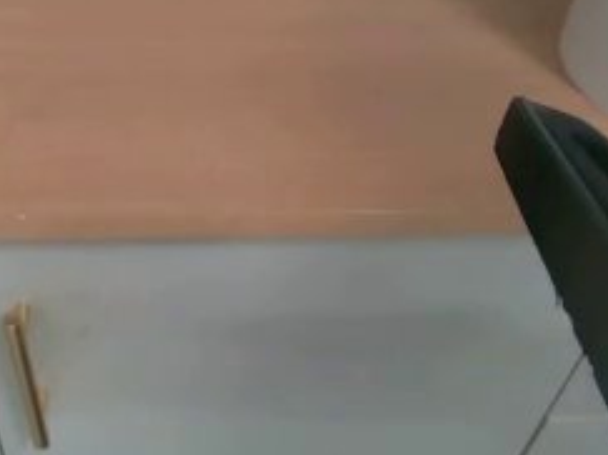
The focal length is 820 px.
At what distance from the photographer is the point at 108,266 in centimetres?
42.7

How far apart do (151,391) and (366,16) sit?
0.288 metres

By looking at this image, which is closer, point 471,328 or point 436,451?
point 471,328

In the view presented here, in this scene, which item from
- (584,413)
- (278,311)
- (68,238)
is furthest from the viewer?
(584,413)

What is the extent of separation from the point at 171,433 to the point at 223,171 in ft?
0.832

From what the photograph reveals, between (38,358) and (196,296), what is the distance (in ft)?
0.381

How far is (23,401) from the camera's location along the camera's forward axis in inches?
19.48

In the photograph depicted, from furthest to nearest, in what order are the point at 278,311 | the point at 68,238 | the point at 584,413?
the point at 584,413, the point at 278,311, the point at 68,238

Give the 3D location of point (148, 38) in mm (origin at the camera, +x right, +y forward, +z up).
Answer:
(-100, 507, 121)

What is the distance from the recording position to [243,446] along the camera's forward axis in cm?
62.7

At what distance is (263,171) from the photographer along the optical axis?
0.434 metres

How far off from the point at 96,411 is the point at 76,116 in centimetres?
22.2

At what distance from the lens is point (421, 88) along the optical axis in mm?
498

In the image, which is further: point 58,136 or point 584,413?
point 584,413

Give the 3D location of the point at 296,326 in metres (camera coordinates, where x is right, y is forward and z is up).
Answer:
(-0.008, 0.502, -0.059)

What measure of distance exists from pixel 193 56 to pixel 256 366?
202 mm

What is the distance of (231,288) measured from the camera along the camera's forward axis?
1.510 ft

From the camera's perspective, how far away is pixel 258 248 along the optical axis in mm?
433

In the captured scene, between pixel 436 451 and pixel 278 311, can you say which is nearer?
pixel 278 311

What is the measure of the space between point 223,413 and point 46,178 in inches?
9.65

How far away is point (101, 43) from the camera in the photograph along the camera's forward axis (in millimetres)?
497

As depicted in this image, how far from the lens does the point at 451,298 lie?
503 mm

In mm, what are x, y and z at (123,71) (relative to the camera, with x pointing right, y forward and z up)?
(-110, 479, 95)
